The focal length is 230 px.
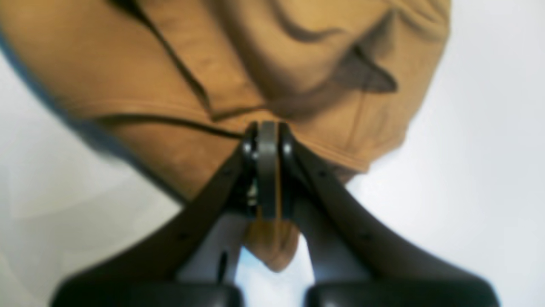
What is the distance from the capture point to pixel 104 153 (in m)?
0.15

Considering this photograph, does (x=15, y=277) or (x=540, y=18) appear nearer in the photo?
(x=15, y=277)

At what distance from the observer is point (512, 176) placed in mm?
224

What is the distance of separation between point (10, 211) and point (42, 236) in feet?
0.07

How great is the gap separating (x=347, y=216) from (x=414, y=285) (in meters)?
0.03

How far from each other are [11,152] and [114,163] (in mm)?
54

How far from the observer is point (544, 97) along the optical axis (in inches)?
9.47

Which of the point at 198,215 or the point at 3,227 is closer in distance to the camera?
the point at 198,215

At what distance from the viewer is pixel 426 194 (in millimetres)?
199

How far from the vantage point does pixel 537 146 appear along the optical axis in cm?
23.4

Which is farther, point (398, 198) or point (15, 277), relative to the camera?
point (398, 198)

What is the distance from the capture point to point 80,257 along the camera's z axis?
0.458 feet

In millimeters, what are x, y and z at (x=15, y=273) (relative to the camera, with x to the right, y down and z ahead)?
(-149, 69, 131)

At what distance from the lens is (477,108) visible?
0.724 feet

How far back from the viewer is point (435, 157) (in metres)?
0.20

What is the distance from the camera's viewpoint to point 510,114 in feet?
0.75

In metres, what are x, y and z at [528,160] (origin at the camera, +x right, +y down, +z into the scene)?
(0.256, 0.006, 0.230)

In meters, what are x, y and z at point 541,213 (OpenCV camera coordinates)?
(0.273, 0.061, 0.231)

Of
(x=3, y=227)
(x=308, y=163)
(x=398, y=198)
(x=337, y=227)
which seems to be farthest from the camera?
(x=398, y=198)

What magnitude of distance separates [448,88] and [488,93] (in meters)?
0.05

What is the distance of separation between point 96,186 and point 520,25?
42.1 cm

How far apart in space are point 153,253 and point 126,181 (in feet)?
0.39

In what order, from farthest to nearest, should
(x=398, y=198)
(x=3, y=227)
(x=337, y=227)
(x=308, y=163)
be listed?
(x=398, y=198) → (x=3, y=227) → (x=308, y=163) → (x=337, y=227)
